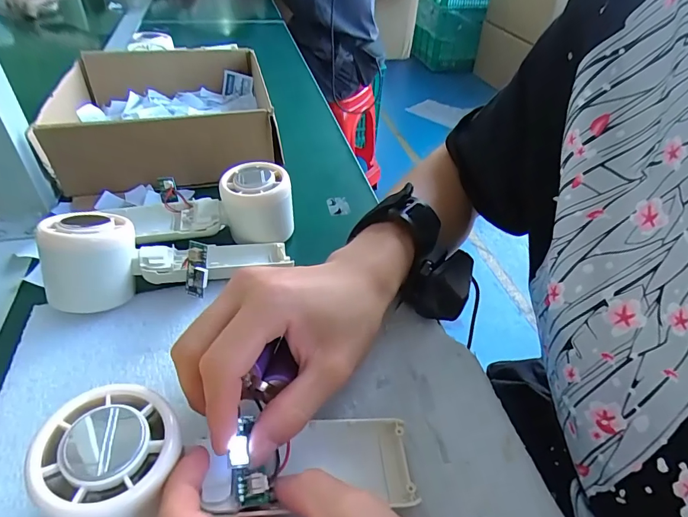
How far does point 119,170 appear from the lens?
1.305ft

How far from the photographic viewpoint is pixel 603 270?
23.5 centimetres

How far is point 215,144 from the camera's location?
40.7cm

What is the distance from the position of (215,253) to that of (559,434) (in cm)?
31.8

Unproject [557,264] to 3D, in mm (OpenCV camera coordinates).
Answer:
(123, 3, 248)

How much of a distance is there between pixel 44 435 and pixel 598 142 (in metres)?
0.296

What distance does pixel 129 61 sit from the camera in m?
0.521

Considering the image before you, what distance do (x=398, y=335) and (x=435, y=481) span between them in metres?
0.094

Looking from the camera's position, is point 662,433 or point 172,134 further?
point 172,134

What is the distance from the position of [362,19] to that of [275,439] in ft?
4.528

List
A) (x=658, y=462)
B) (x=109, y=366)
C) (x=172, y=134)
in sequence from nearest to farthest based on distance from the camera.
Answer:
1. (x=658, y=462)
2. (x=109, y=366)
3. (x=172, y=134)

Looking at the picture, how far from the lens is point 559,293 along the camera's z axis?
0.815 ft

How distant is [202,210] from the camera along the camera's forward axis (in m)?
0.345

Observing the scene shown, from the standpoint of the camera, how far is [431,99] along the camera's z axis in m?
2.658

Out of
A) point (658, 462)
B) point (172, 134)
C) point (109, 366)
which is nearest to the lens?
point (658, 462)

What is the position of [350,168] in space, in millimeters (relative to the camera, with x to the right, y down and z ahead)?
(7, -99, 471)

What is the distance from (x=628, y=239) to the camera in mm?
228

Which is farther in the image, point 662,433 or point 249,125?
point 249,125

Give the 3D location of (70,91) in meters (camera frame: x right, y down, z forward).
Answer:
(-0.290, -0.177, 0.455)

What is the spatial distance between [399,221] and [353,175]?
0.608ft

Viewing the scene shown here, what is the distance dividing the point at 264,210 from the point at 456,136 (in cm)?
17.9

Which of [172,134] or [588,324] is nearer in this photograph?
[588,324]

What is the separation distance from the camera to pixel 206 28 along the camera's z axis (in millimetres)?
957
